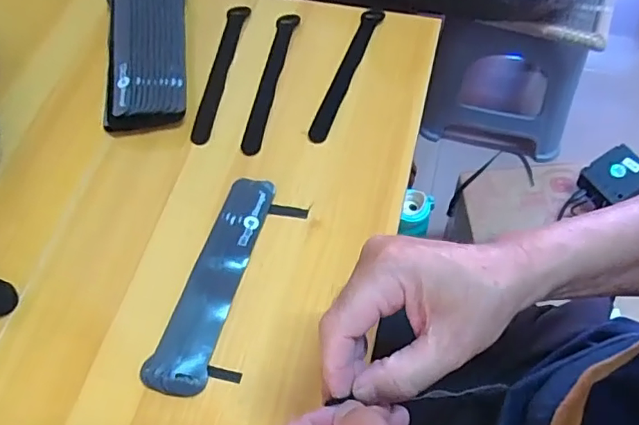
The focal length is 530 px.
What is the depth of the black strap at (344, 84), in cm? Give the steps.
Edges: (375, 11), (312, 142)
Real size ≈ 15.3 cm
Apparent size = √((375 − 312)² + (142 − 11)²) = 145 px
Depth = focal length × real size / apparent size = 530 × 15.3 / 145 = 55.9 cm
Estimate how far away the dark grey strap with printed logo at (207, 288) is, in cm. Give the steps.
Edges: (271, 182), (164, 395)
Real size ≈ 20.2 cm
Apparent size = √((271 − 164)² + (395 − 182)²) = 238 px
Depth = focal length × real size / apparent size = 530 × 20.2 / 238 = 45.0 cm
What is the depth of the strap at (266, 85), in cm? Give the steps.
Edges: (290, 14), (246, 155)
Real size ≈ 15.6 cm
Apparent size = √((290 − 246)² + (155 − 14)²) = 148 px
Depth = focal length × real size / apparent size = 530 × 15.6 / 148 = 55.9 cm
